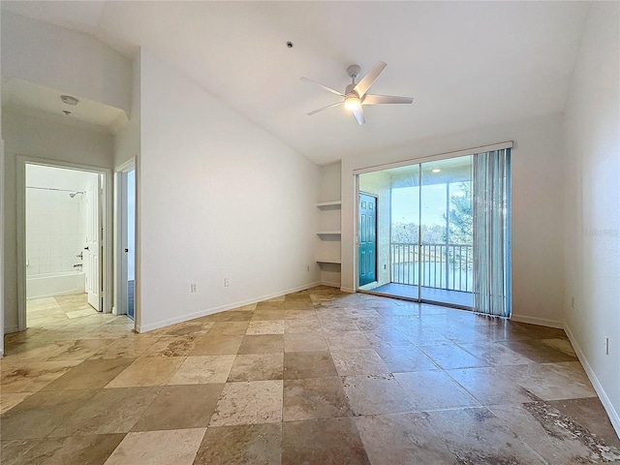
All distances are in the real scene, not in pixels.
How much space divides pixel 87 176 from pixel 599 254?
22.4ft

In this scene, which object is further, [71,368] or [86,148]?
[86,148]

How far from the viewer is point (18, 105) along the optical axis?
2945 millimetres

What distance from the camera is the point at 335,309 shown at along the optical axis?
3.90 meters

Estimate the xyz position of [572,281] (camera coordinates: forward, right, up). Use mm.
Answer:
(2680, 2766, -516)

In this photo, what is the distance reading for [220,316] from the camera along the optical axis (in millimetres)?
3568

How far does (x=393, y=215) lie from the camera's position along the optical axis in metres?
5.72

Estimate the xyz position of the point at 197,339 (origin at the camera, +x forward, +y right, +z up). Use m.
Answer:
(2.79, -1.24, -1.18)

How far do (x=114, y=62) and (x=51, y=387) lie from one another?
340 centimetres

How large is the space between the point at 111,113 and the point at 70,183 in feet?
10.3

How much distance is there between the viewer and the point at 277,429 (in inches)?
59.3

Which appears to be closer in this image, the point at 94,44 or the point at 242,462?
the point at 242,462

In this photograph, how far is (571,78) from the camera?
2615mm

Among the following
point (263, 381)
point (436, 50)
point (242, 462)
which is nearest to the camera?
point (242, 462)

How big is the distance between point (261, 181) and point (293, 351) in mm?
2865

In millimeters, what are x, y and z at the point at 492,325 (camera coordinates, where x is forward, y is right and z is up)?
(3174, 2283, -1169)

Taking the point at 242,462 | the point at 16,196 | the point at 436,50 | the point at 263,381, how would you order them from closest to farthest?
the point at 242,462
the point at 263,381
the point at 436,50
the point at 16,196

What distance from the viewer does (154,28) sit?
8.86 ft

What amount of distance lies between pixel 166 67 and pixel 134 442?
377 cm

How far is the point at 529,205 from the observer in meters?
3.25

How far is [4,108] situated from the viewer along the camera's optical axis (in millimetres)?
2926

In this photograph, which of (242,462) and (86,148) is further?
(86,148)

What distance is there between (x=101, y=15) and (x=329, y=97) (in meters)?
2.56
